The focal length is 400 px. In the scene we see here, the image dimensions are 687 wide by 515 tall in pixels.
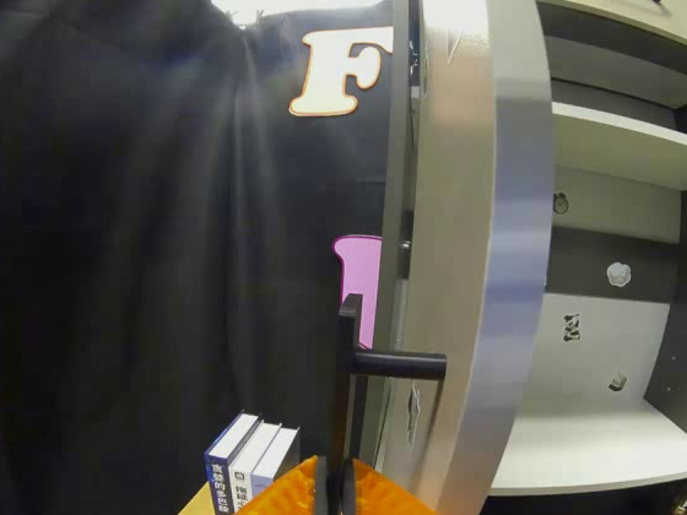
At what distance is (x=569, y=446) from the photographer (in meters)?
0.420

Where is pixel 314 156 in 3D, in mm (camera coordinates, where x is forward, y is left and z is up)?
(879, 65, 267)

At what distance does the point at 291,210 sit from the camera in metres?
0.892

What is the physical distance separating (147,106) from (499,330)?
77.1cm

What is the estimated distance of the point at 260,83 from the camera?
924mm

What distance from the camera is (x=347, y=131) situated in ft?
2.819

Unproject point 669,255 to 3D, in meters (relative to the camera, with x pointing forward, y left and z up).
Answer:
(0.503, -0.558, 0.020)

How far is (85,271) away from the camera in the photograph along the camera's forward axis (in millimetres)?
549

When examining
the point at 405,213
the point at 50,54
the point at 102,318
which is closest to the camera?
the point at 405,213

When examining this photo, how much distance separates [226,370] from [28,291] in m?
0.571

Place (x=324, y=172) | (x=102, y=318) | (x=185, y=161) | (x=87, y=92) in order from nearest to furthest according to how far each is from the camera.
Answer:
(x=87, y=92) < (x=102, y=318) < (x=185, y=161) < (x=324, y=172)

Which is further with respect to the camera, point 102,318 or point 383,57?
point 383,57

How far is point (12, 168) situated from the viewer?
1.312ft

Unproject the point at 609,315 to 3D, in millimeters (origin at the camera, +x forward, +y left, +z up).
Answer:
(556, -457, -102)

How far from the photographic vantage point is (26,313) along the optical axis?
44.2 cm

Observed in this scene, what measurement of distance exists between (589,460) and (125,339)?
2.593 ft

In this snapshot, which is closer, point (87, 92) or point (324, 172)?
point (87, 92)

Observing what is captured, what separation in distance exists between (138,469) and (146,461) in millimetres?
29

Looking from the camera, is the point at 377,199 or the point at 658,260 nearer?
the point at 658,260

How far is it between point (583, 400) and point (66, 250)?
0.922 metres

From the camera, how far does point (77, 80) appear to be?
470 millimetres

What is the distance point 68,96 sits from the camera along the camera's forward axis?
462mm

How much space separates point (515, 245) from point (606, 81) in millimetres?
613
